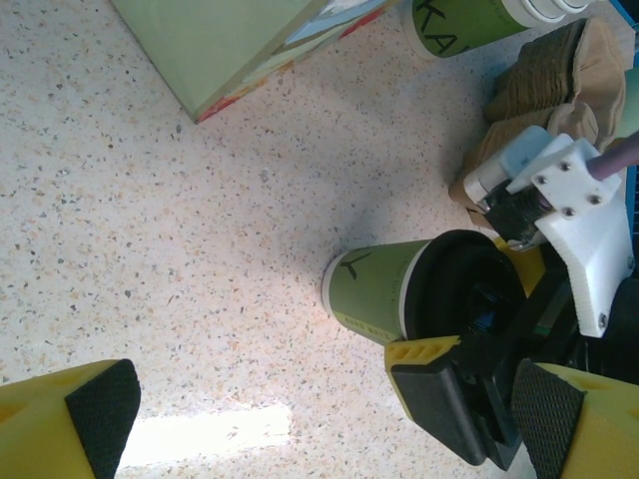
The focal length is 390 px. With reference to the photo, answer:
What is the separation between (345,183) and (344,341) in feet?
0.422

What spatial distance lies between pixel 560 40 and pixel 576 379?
1.244ft

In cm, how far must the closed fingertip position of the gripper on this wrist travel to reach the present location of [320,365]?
21.8

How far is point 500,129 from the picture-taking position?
34.5 centimetres

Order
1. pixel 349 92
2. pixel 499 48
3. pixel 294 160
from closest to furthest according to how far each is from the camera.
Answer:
pixel 294 160 → pixel 349 92 → pixel 499 48

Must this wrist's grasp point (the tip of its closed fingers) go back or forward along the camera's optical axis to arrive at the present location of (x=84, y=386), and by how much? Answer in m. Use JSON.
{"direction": "back", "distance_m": 0.019}

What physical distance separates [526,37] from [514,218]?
0.439 meters

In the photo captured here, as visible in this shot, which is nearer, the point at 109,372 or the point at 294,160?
the point at 109,372

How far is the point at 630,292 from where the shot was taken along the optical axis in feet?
0.509

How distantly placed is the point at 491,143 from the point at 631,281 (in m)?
0.210

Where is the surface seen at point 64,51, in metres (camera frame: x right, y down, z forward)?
(-0.139, -0.102, 0.210)

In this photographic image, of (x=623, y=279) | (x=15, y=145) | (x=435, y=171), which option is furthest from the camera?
(x=435, y=171)

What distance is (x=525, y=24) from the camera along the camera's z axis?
0.287 metres

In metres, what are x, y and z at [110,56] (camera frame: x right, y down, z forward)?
(-0.121, -0.105, 0.222)

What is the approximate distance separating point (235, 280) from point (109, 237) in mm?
82

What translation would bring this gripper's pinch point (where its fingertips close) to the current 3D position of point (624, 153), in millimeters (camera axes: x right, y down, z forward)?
(92, -60, 24)

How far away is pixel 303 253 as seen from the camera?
0.962 ft

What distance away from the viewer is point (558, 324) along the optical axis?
0.154 m

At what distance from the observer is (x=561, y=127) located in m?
0.333

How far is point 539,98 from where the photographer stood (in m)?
0.351

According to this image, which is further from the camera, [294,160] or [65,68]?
[294,160]

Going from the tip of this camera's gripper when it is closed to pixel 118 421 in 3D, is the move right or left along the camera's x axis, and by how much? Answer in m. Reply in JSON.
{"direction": "left", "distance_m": 0.046}

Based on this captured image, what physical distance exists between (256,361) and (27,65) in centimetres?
21.9

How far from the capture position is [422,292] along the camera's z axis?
207 millimetres

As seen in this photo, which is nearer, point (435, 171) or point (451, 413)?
point (451, 413)

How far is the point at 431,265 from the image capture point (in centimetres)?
20.9

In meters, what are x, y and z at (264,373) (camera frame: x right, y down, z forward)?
(-0.039, 0.095, 0.275)
